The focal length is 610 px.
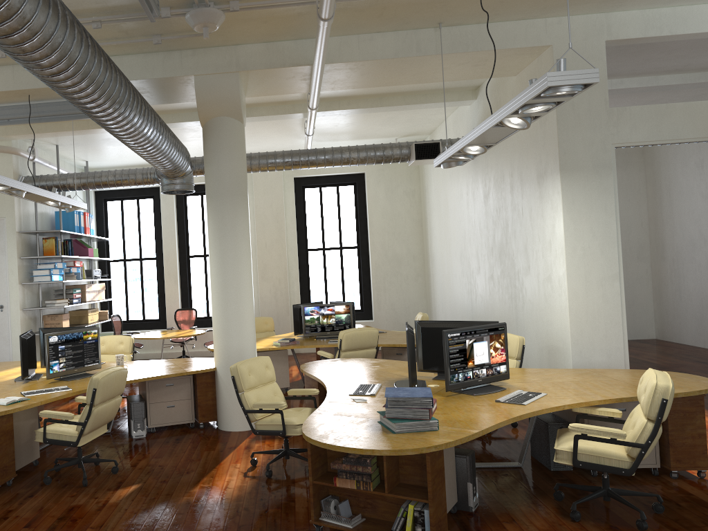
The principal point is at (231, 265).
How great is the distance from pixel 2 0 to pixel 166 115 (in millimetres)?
6503

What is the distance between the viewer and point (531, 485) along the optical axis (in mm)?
5007

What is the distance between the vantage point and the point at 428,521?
3.83m

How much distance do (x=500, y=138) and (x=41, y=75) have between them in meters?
3.78

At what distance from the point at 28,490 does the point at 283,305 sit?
8624mm

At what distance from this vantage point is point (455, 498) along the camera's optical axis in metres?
4.54

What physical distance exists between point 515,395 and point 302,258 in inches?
358

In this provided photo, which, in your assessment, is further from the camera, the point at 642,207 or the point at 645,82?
the point at 642,207

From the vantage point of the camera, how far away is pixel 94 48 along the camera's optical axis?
464 cm

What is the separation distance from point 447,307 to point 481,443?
5783 mm

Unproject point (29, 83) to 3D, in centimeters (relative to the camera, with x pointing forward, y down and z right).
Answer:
(718, -213, -237)

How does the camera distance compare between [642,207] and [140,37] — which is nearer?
[140,37]

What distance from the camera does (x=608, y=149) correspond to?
6560mm

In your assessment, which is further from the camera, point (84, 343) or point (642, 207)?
point (642, 207)

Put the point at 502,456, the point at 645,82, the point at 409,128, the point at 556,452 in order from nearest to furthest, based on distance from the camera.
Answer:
the point at 556,452, the point at 502,456, the point at 645,82, the point at 409,128

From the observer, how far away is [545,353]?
723 cm

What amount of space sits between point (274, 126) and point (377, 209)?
3784 mm

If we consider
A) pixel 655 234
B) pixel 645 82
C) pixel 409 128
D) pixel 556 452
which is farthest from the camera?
pixel 655 234

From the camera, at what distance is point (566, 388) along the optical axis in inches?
203

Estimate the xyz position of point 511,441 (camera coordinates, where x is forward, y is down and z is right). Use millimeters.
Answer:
(6231, 1788, 2850)

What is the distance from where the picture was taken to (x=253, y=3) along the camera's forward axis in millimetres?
5804

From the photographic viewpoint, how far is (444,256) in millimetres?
11686

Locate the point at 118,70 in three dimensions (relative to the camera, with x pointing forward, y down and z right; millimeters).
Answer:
(5389, -1717, -993)
